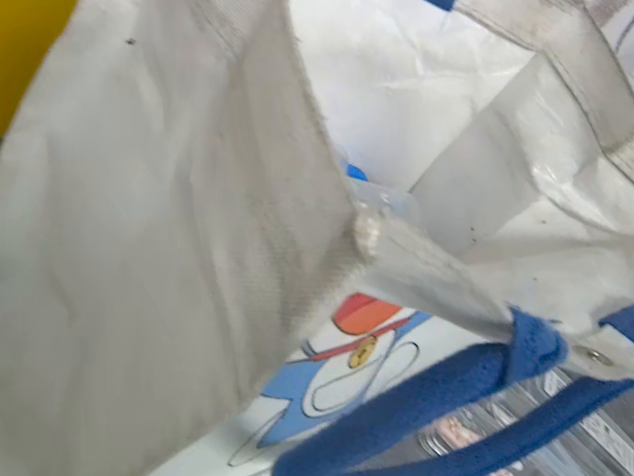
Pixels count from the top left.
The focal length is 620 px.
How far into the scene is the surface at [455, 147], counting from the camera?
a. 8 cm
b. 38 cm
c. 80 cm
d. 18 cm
b
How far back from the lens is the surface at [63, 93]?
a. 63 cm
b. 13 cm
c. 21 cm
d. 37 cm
c
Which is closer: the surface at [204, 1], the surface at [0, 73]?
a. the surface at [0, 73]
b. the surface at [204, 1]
b
